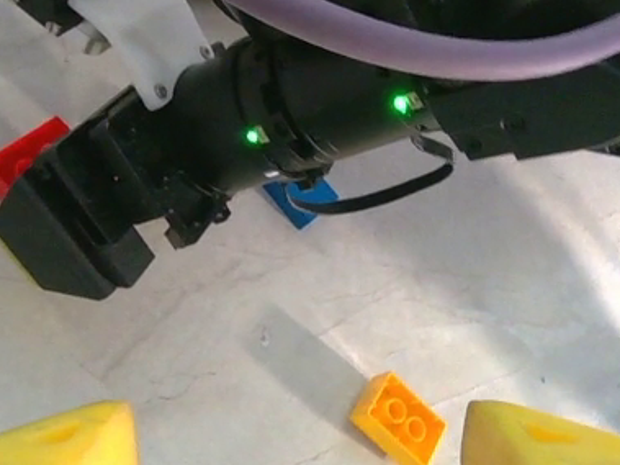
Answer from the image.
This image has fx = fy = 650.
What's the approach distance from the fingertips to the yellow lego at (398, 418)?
206 millimetres.

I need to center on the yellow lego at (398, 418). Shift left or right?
Right.

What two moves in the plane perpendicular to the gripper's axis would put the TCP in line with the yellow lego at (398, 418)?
Right: 59 millimetres, then down: 206 millimetres.

